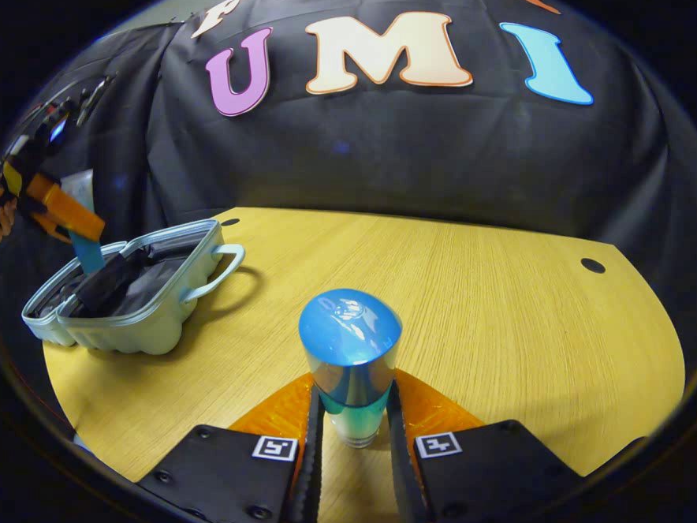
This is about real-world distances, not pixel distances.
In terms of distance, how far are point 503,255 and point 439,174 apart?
0.778 feet

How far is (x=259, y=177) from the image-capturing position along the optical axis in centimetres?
66.6

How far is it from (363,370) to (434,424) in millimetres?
45

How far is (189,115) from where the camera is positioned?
0.617 metres

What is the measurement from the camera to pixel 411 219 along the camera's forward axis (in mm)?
563

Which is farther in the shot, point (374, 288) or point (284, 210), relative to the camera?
point (284, 210)

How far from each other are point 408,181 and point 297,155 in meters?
0.289

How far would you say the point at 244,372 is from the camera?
0.221 m

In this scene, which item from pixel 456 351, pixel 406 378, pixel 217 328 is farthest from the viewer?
pixel 217 328

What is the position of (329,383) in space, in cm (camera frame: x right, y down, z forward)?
(-0.7, 5.0, 8.2)

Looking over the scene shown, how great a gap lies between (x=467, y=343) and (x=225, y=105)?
859 mm

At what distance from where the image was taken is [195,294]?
0.270m

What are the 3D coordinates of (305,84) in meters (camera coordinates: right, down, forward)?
(-0.107, -0.479, 0.461)

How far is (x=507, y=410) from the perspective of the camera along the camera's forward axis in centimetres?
15.0

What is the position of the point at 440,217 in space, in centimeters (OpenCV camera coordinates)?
(21.0, -11.5, 54.6)

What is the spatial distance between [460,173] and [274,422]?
21.69 inches

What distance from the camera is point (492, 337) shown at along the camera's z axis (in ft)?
0.763

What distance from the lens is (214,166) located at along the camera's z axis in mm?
703

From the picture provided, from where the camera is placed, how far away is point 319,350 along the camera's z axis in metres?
0.075

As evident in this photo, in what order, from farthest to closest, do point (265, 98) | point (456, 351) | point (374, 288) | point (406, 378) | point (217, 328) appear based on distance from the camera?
point (265, 98), point (374, 288), point (217, 328), point (456, 351), point (406, 378)

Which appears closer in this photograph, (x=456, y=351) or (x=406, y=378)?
(x=406, y=378)

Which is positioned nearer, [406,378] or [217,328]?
[406,378]

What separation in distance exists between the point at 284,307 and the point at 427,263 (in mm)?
231
